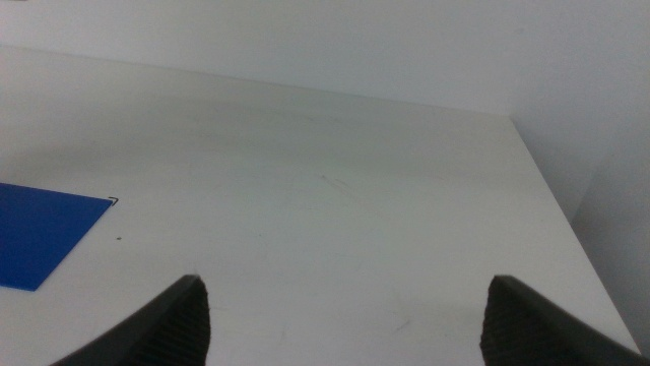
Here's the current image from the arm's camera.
**Question:** How far off is point x=121, y=88 from whoever took this picture? Use metres. Reply in plain English.
**Answer:** Around 0.59 meters.

**Question:** Can you tell if point x=246, y=19 is closer to the camera than point x=341, y=342? Reply YES or NO.
**Answer:** NO.

**Question:** Point x=477, y=132 to point x=341, y=342, how far? Use metres. Reply in plain English.
**Answer:** Around 0.40 meters.

